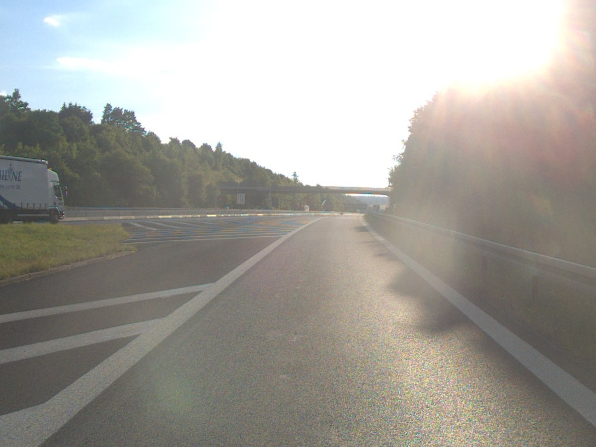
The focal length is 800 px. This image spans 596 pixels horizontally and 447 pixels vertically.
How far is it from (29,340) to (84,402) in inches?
111

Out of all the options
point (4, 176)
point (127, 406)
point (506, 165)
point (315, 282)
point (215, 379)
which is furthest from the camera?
point (4, 176)

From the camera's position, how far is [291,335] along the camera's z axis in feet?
29.4

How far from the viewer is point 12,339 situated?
854 centimetres

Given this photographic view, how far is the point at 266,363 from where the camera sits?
24.2 feet

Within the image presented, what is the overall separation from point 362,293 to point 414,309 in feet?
5.81

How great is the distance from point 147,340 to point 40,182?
43353 millimetres

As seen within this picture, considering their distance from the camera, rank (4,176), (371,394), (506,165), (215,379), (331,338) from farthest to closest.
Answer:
(4,176)
(506,165)
(331,338)
(215,379)
(371,394)

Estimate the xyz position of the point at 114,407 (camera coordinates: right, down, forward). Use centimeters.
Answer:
(-135, 129, 603)

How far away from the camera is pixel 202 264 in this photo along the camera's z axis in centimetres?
1860

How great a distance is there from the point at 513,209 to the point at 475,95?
56.8 ft

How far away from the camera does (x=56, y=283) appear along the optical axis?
14.2 m

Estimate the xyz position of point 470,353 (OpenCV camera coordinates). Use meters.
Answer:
(1.74, 1.24, 8.04)

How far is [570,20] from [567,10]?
230 cm

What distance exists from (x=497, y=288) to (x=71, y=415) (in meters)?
8.84

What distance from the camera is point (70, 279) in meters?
14.8

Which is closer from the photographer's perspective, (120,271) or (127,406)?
(127,406)

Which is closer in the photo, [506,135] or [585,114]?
[585,114]

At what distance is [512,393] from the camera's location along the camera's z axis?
6418 millimetres

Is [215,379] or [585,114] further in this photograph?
[585,114]

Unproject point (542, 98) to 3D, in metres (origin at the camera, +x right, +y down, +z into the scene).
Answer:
(9.01, -4.39, 29.12)

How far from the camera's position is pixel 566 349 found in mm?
8143

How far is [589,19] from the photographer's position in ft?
75.6
